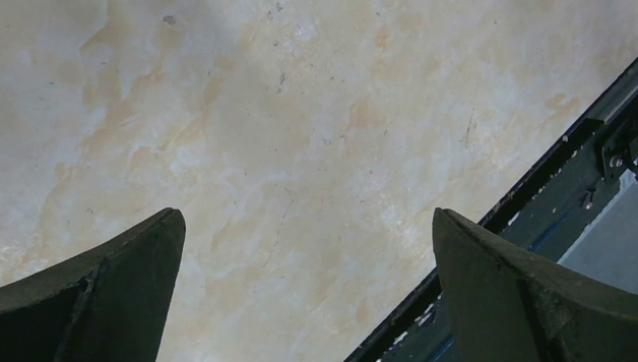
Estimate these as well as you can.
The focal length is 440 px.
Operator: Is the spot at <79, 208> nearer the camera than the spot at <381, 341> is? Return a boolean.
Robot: true
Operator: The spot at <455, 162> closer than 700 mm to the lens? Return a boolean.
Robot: true
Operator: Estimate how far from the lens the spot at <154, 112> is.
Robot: about 216 mm
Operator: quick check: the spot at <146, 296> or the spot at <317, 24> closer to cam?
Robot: the spot at <146, 296>
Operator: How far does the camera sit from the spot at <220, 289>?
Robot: about 278 mm
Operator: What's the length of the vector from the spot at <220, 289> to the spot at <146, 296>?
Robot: about 167 mm
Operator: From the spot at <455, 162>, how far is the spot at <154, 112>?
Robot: about 237 mm
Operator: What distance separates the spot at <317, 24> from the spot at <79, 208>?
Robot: about 159 mm
